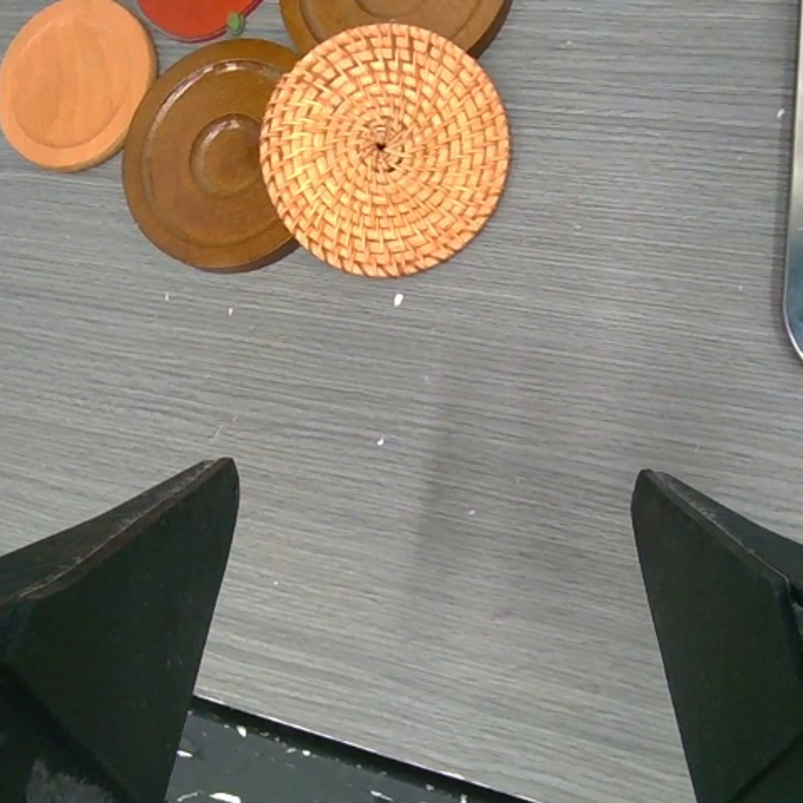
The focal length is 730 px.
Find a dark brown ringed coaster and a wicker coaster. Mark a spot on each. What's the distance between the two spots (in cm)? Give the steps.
Dark brown ringed coaster: at (194, 188), depth ~ 33.7 cm
Wicker coaster: at (387, 117), depth ~ 30.9 cm
Gap in the image plane ~ 9.5 cm
Depth gap = 33.7 - 30.9 = 2.8 cm
Distance = sqrt(gap in the image plane**2 + depth gap**2) = sqrt(9.5**2 + 2.8**2) = 9.9 cm
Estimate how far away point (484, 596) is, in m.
0.30
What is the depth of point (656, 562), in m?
0.13
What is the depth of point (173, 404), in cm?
33.8
